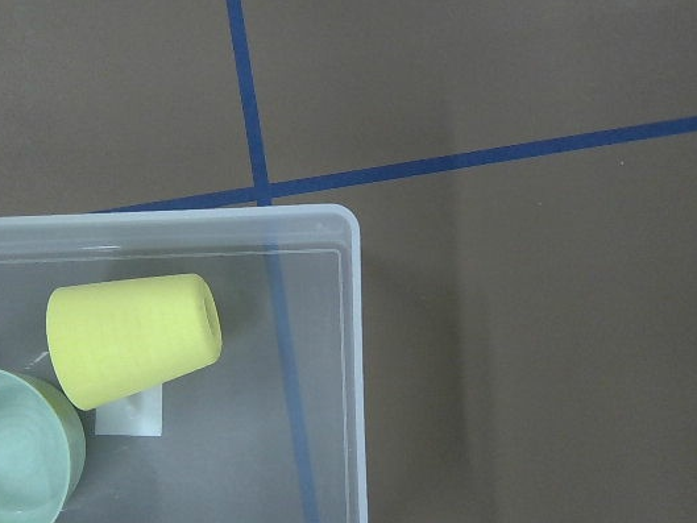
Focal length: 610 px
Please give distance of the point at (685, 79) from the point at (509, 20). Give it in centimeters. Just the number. 12.4
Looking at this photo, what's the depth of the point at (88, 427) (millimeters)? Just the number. 413
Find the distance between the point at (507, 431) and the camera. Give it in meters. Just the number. 0.400
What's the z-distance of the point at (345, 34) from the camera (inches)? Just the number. 16.4
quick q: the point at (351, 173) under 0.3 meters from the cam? no
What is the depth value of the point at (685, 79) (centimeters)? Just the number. 40.5
